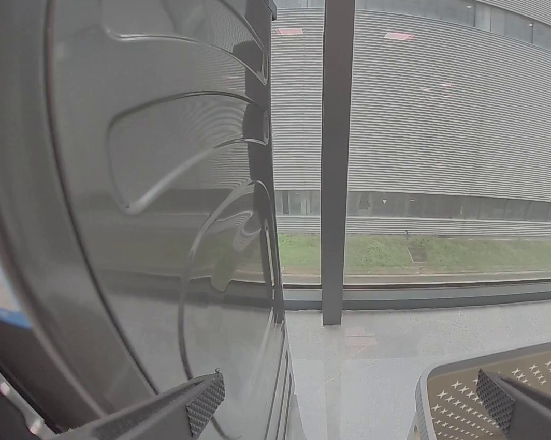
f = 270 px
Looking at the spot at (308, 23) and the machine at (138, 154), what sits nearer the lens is the machine at (138, 154).
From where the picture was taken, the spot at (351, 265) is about 37.4 in away.
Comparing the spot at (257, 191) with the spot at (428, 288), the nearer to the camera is the spot at (257, 191).
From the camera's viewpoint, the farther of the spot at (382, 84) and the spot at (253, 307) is the spot at (382, 84).
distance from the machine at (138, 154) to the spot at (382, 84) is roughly 30.6 in
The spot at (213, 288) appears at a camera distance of 8.8 in.
